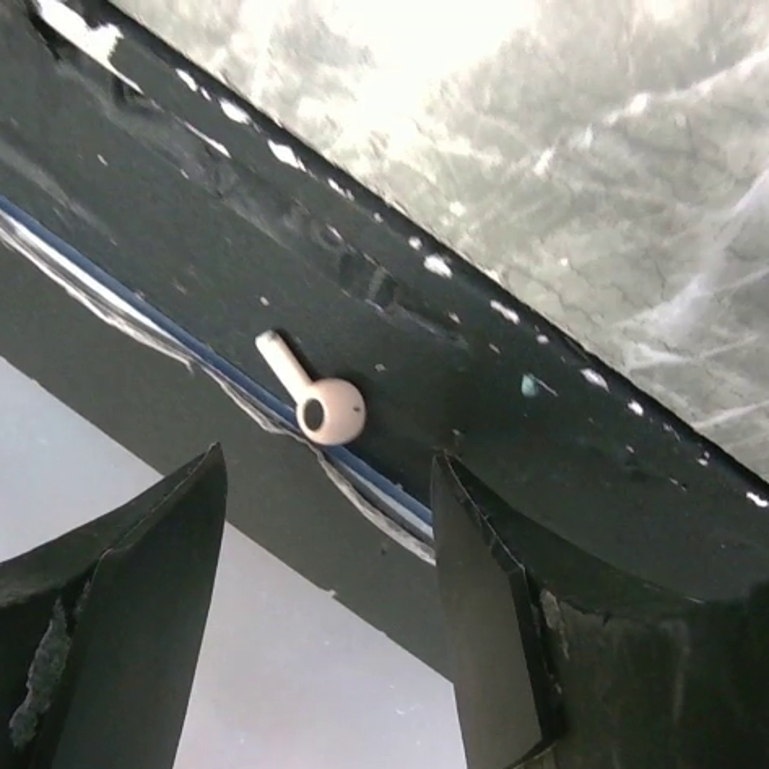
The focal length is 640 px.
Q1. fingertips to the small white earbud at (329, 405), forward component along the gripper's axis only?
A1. 1.1 centimetres

